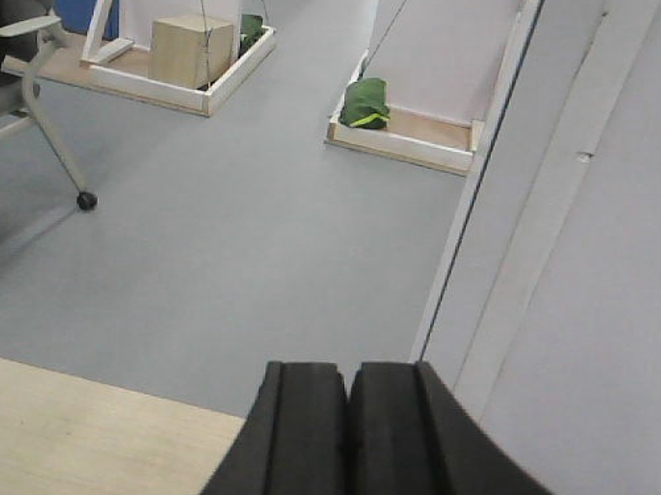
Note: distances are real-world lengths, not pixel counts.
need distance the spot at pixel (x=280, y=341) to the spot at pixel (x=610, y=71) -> 54.4 inches
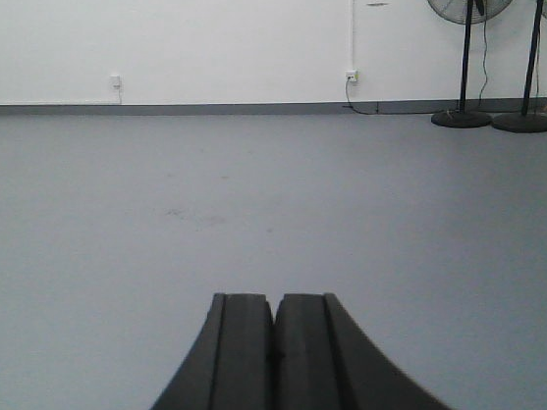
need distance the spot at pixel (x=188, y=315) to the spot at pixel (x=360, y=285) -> 23.2 inches
